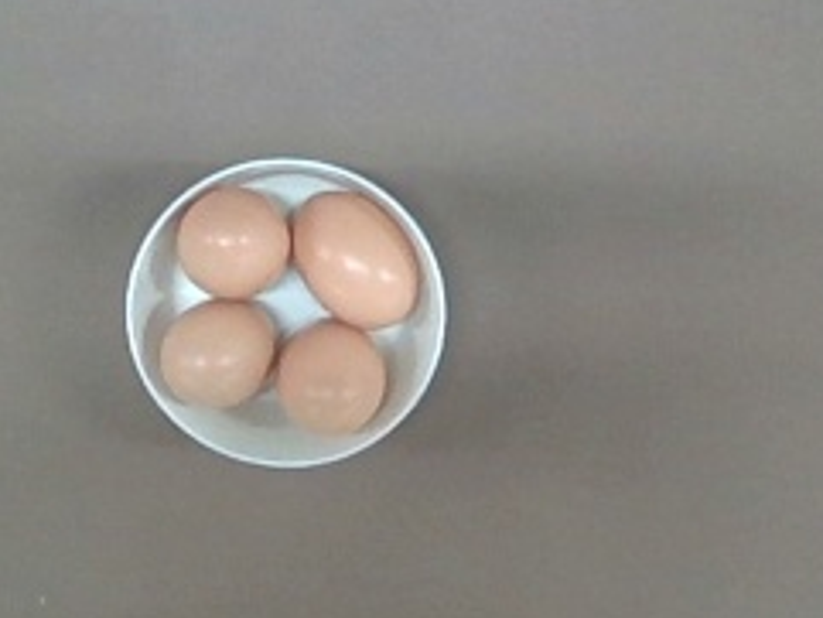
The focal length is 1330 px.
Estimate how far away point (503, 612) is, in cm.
56.7
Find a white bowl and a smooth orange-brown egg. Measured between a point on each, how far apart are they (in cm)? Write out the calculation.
White bowl: pixel (250, 431), depth ≈ 50.8 cm
Smooth orange-brown egg: pixel (220, 346), depth ≈ 49.0 cm
Gap in the image plane ≈ 3.6 cm
Depth gap = 50.8 - 49.0 = 1.8 cm
Total distance = sqrt(gap in the image plane^2 + depth gap^2) = sqrt(3.6^2 + 1.8^2) = 4.0 cm
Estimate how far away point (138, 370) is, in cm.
49.6
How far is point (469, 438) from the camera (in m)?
0.553
